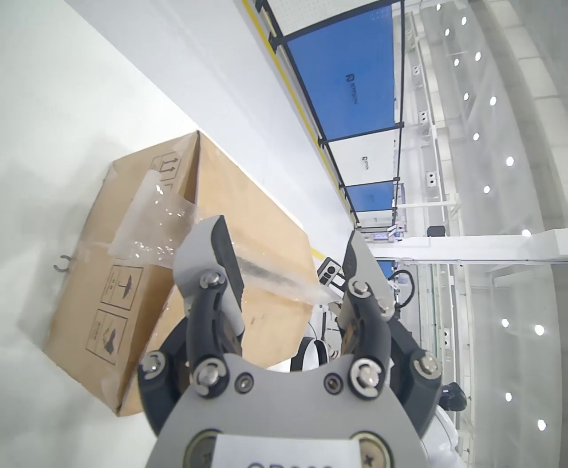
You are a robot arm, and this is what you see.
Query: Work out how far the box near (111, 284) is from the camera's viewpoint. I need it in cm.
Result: 17.4 centimeters
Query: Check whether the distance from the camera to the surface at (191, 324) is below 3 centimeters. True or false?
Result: False
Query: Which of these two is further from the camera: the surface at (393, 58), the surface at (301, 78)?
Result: The surface at (301, 78)
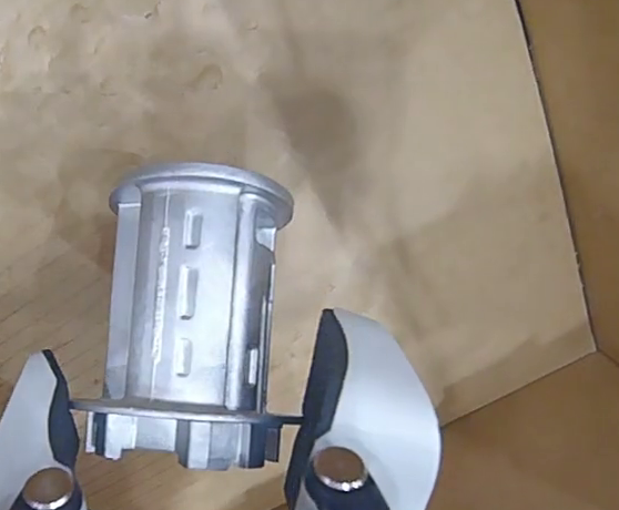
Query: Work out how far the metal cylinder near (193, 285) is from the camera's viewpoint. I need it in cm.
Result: 11.8 centimeters
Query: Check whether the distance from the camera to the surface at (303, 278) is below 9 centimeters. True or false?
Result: False
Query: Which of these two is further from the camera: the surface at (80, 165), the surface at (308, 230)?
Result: The surface at (308, 230)
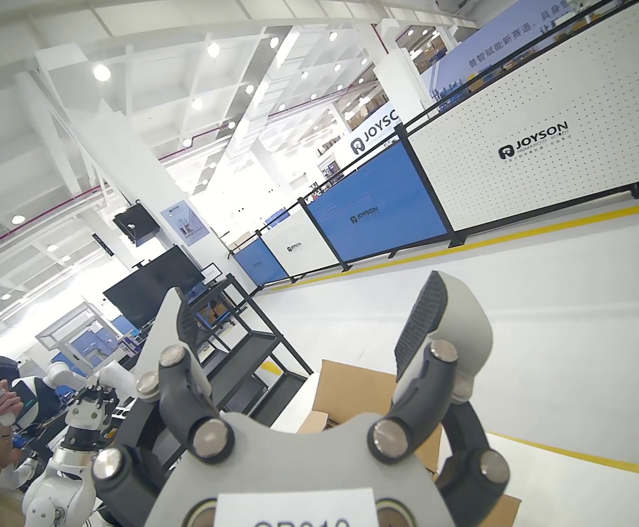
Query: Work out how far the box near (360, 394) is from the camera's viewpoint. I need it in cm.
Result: 47.5 centimeters
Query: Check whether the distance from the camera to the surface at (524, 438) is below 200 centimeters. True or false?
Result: True
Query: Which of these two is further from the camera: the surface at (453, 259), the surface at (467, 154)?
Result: The surface at (453, 259)
